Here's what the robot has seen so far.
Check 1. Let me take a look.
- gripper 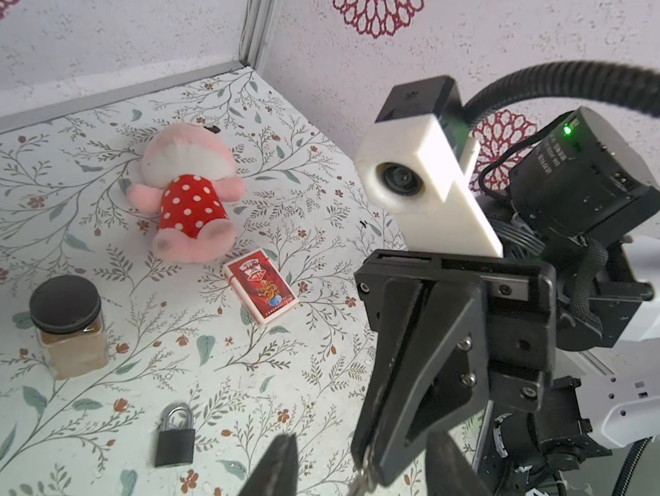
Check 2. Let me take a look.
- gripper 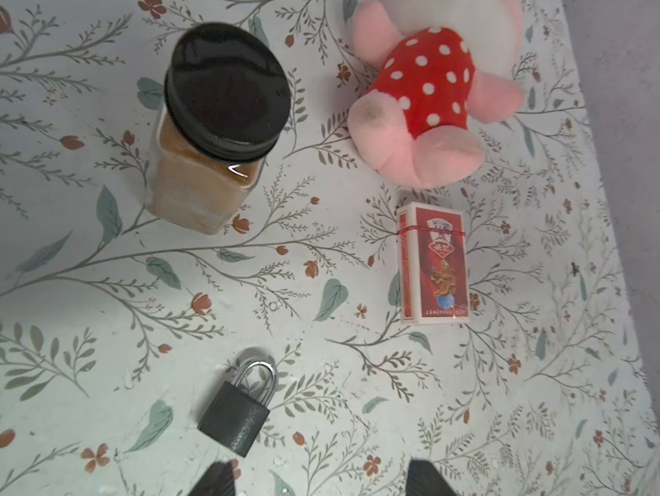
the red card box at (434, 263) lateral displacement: right by 9.3 cm
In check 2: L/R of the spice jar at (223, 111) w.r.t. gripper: left
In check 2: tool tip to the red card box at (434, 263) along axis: 19.0 cm
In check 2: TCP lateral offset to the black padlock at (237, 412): left by 4.6 cm
